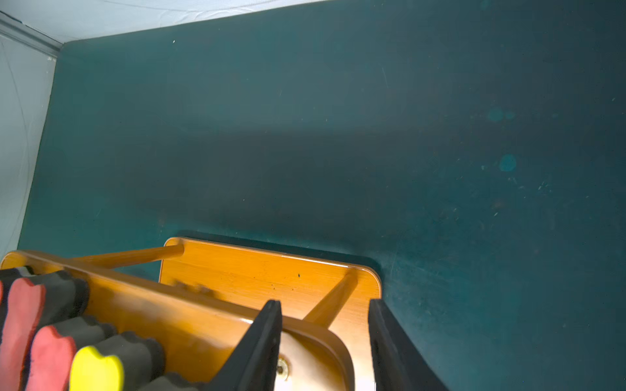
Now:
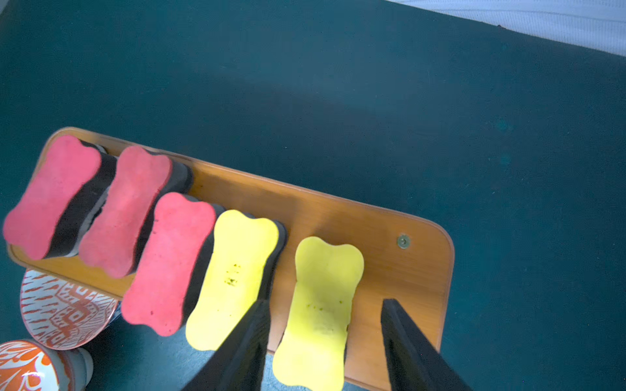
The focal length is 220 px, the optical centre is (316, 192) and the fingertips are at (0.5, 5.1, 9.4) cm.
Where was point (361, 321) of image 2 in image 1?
out of view
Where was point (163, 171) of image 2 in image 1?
[36, 305]
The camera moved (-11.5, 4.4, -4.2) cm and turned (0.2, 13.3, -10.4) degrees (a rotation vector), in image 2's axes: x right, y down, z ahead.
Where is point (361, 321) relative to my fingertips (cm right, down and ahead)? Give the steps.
Match in image 1: out of view, so can't triangulate
Depth by eye ≈ 13.2 cm
Right of the camera ≈ 2.7 cm
Down from the camera ≈ 7.2 cm
Offset = (right, down, depth) - fingertips = (2.7, 7.2, 13.2) - (0.5, 5.1, 9.4) = (2.2, 2.1, 3.8) cm
Between the fingers? no
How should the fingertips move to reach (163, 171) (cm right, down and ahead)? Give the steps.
Match in image 1: (36, 305)
Lens distortion: small
Without the rotation = (36, 305) rotated by (-0.2, -13.3, 10.4) degrees = (-189, 277)
Disparity in x = -189 - 163 = -352 px
Pixels from centre = -189 - 316 = -505 px
Depth = (focal length × move right - pixels from centre × move ahead) / disparity = (220 × (-11.5) - (-505) × (-4.2)) / (-352) = (-2530 - 2121) / (-352) = -4651 / (-352) = 13.2 cm
Right of the camera ≈ -9.2 cm
Down from the camera ≈ -1.1 cm
Offset = (right, down, depth) - fingertips = (-9.2, -1.1, 13.2) - (0.5, 5.1, 9.4) = (-9.7, -6.2, 3.8) cm
Between the fingers? no
